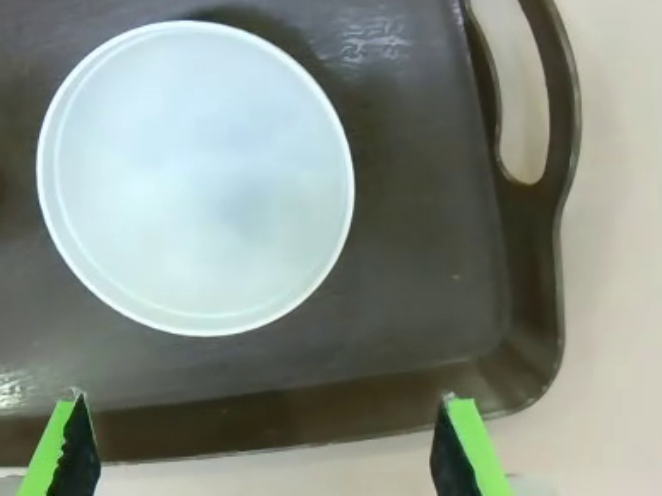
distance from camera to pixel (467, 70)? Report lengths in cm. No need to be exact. Roughly 24 centimetres from the viewpoint.
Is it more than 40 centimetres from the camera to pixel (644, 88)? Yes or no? no
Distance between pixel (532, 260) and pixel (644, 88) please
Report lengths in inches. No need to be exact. Straight line: 4 inches.
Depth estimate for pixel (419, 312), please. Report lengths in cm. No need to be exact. It's 28 centimetres away.
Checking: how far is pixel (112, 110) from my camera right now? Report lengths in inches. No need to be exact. Pixel (112, 110) sits about 9 inches away.
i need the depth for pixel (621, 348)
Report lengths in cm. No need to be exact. Looks like 29 centimetres.
